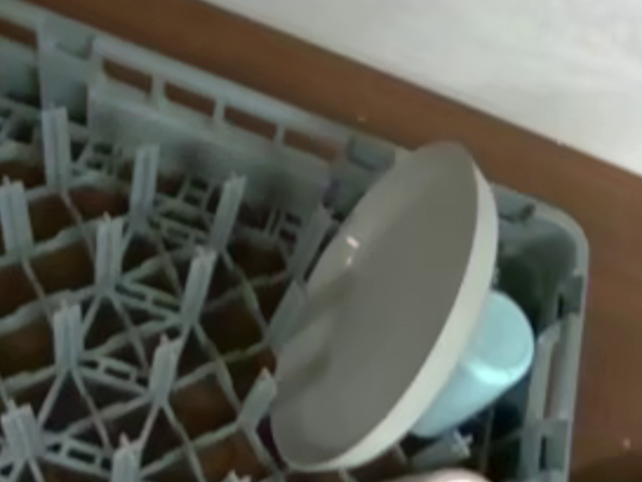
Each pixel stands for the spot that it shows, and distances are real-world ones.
The point at (497, 118) to the point at (316, 273), how far? No need to be exact.

Approx. 26 cm.

The point at (382, 367) to the point at (262, 163), how far? No need to be exact.

Approx. 20 cm.

The point at (386, 17) to the point at (125, 184), how far? No need to be exact.

Approx. 24 cm.

Which is at a greater distance from the camera, the point at (125, 184) or the point at (386, 17)?

The point at (386, 17).

camera to the point at (262, 163) distance pls
No need to be exact.

Approx. 50 cm.

What's the range from the camera to the point at (382, 367)? No need to be exact.

Approx. 36 cm.

